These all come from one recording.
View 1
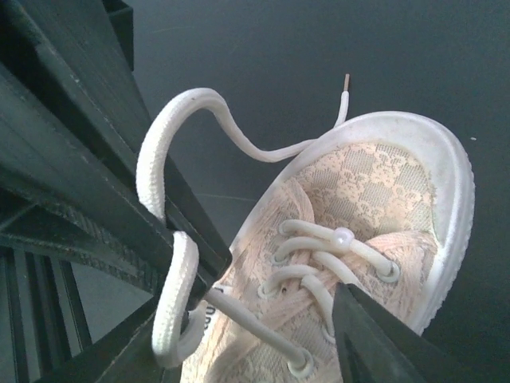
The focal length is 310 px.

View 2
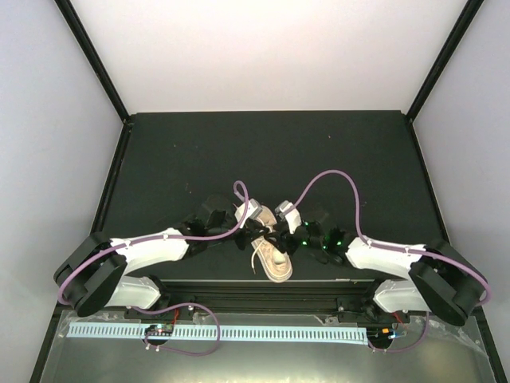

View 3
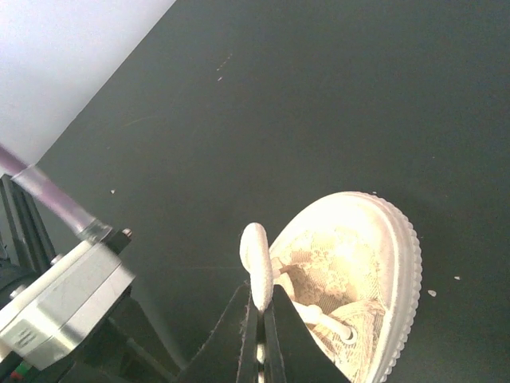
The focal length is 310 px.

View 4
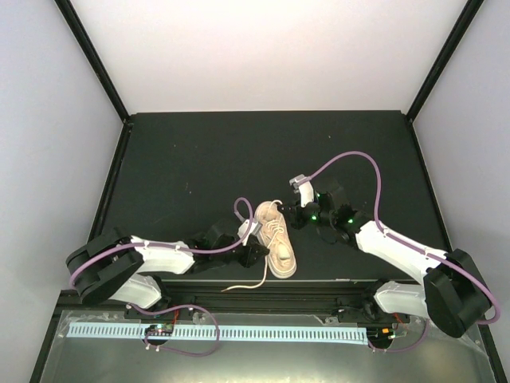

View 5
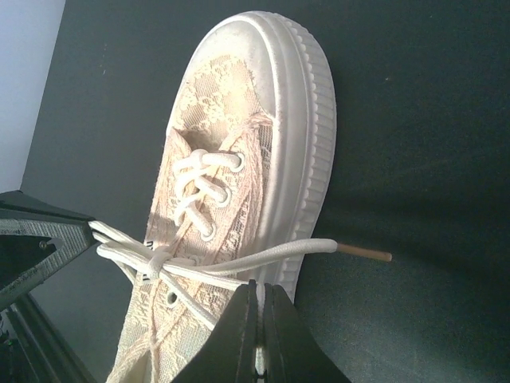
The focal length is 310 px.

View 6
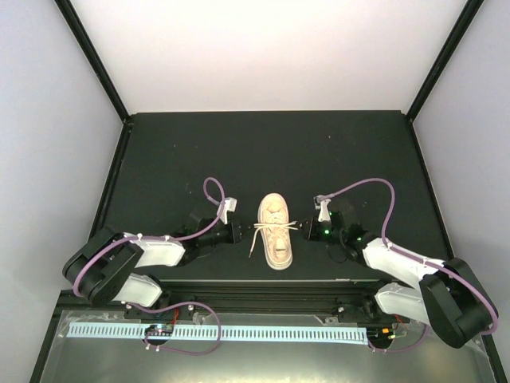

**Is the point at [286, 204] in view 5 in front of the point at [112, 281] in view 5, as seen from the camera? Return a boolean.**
True

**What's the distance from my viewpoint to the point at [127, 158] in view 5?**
304mm

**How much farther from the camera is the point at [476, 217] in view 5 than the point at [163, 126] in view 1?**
49mm

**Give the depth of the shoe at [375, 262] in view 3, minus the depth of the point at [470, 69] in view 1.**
-35mm

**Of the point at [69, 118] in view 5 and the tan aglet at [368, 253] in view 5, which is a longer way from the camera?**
The point at [69, 118] in view 5

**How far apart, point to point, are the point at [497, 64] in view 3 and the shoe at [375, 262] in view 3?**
195mm

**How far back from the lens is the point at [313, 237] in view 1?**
131mm

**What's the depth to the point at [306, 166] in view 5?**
139mm

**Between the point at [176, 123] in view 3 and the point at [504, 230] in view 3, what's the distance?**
351mm

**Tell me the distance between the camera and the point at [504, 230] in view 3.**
190mm

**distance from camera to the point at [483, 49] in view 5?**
123mm

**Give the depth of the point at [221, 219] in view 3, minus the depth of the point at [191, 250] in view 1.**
231mm

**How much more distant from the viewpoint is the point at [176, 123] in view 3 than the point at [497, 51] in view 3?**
162mm

